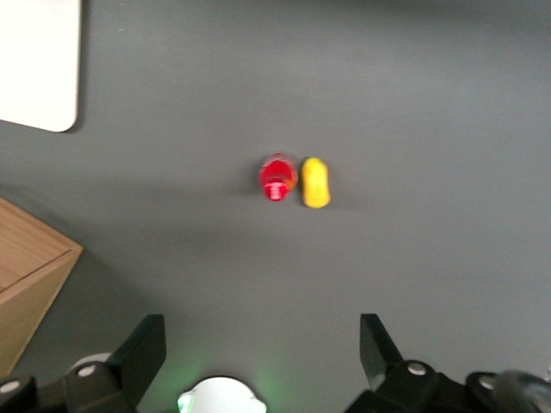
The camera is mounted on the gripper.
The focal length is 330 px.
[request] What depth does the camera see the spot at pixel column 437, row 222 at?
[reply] about 0.594 meters
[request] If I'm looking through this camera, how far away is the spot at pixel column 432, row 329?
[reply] about 0.660 meters
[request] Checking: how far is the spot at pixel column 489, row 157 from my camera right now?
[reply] about 0.559 meters
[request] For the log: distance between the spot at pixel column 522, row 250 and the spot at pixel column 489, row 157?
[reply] about 0.197 meters
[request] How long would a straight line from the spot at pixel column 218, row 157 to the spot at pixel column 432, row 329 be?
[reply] about 0.536 meters
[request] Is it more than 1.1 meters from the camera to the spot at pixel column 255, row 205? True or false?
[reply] false
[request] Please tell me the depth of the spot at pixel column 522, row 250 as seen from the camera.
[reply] about 0.609 meters
